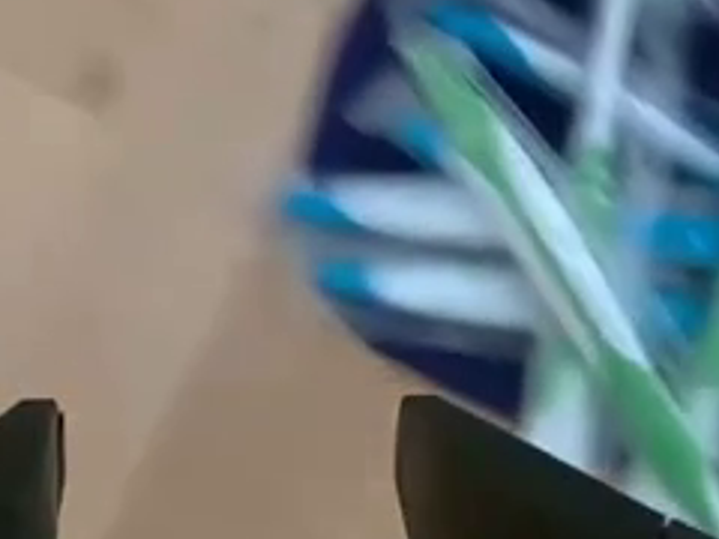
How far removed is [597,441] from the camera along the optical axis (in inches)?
9.60

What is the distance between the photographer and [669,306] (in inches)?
9.67

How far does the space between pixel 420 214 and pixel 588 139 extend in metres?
0.047

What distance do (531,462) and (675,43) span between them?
19.4 centimetres

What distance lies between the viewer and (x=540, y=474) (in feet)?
0.293

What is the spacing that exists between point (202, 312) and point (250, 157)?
39mm

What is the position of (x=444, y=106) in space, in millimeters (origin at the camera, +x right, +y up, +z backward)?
(19, 39, -244)

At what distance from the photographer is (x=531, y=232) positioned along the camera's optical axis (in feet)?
0.783

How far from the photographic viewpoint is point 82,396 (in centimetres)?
21.7

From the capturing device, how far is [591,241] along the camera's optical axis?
9.56 inches

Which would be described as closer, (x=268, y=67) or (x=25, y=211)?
(x=25, y=211)

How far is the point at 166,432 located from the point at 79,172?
0.211 ft

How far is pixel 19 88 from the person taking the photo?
0.217 meters

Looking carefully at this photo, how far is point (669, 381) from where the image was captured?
0.795ft

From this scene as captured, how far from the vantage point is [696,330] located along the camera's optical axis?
245 millimetres

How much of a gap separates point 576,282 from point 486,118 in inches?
1.73

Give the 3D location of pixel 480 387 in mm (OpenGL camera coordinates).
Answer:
(27, -28, -246)

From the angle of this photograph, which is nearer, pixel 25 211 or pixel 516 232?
pixel 25 211

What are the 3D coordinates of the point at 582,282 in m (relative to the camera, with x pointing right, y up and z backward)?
(0.049, -0.003, -0.242)

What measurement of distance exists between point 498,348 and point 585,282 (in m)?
0.025
